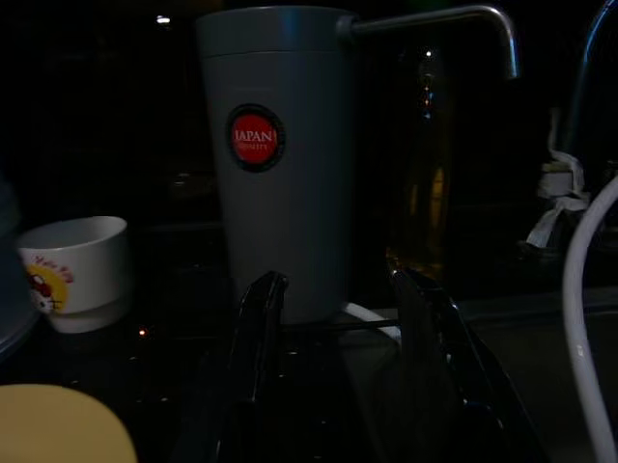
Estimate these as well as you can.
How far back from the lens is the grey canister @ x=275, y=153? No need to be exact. around 28 cm
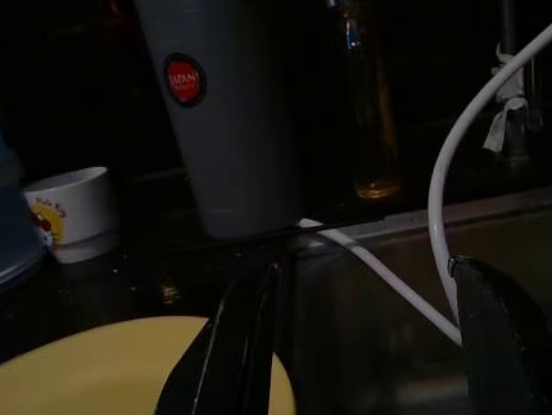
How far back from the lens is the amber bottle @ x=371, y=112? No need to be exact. around 53 cm
